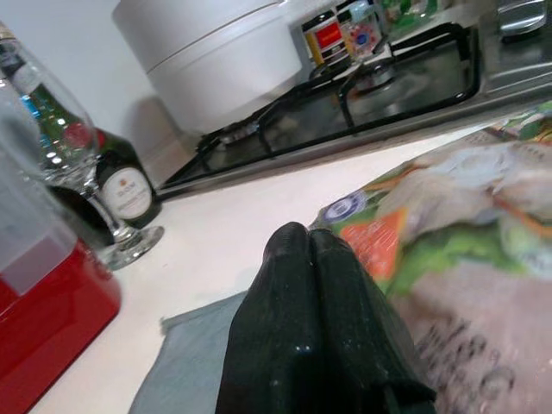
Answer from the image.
**Depth check: which is nearer the camera, point [426, 50] or point [210, 33]?**
point [210, 33]

**How much distance separates the camera from point [425, 72] (metres)? Just the number.**
0.378

**How far from the camera would you say point [490, 308] is (metres)? Just the number.**
0.091

**If you measured from the camera, would point [7, 398] or point [324, 151] be closer?**
point [7, 398]

